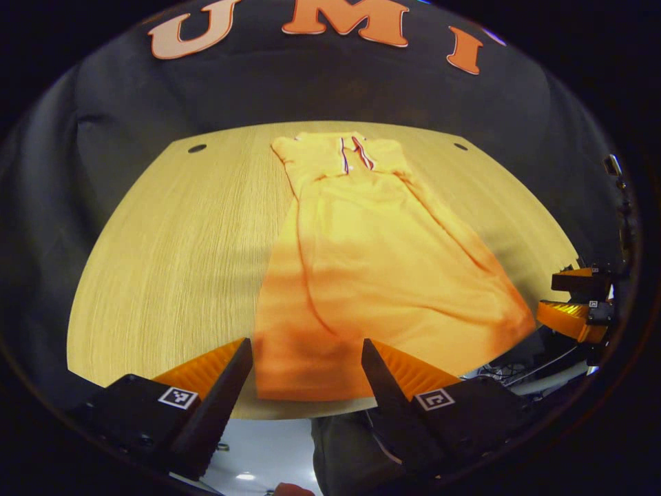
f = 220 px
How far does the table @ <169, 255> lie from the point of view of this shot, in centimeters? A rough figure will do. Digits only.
24

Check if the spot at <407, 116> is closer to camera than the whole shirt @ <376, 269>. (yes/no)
No.

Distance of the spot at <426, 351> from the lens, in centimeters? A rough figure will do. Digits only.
18

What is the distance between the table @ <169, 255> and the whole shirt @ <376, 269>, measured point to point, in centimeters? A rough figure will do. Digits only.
27

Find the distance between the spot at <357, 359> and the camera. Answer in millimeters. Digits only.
179

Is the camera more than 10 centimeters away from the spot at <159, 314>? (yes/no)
Yes.

